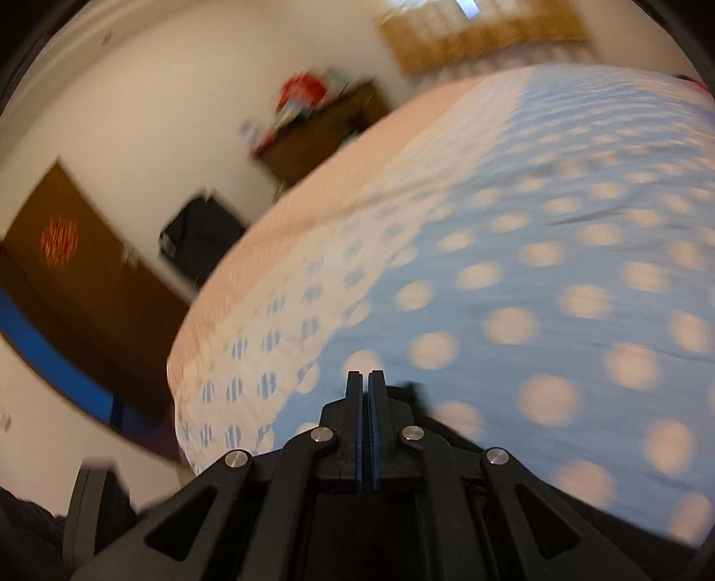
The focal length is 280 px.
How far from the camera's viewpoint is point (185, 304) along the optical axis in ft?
5.28

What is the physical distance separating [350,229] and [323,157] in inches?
65.20

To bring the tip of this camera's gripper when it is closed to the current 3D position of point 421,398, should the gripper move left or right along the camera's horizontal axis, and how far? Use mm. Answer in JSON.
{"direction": "right", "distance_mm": 39}

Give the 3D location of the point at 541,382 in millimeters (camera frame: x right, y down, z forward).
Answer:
(104, 43, 129)

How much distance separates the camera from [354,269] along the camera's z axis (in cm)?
30.4

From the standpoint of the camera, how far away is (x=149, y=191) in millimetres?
1459

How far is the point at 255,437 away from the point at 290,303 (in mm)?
166

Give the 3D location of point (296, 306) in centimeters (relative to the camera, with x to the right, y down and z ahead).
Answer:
(-7.6, -0.2, 32.2)

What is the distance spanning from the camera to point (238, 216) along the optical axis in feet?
6.33

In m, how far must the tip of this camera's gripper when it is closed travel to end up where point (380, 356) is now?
0.08

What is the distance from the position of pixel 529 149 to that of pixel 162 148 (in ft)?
7.48

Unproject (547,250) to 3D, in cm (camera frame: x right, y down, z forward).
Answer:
(14.8, -4.6, 17.8)

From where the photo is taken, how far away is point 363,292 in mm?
268

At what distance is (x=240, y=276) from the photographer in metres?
0.48

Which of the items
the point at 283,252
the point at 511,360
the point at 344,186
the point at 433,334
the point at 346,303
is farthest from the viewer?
the point at 344,186

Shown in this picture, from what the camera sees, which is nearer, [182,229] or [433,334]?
[433,334]

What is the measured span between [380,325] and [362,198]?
26.9 centimetres

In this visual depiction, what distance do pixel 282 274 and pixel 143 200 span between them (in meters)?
1.97

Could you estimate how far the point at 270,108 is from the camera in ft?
5.87

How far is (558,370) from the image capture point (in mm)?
126

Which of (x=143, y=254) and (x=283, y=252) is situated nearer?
(x=283, y=252)

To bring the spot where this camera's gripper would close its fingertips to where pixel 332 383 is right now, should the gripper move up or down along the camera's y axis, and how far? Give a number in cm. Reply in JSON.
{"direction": "down", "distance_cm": 2.5}

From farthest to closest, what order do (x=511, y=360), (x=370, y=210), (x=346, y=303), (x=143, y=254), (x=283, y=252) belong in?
(x=143, y=254), (x=283, y=252), (x=370, y=210), (x=346, y=303), (x=511, y=360)

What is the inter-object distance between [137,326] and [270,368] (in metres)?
1.72

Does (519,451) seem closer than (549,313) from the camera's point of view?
Yes

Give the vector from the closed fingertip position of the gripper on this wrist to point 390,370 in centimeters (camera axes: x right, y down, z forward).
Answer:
(2.1, 0.9, 6.6)

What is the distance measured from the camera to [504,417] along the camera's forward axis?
130 mm
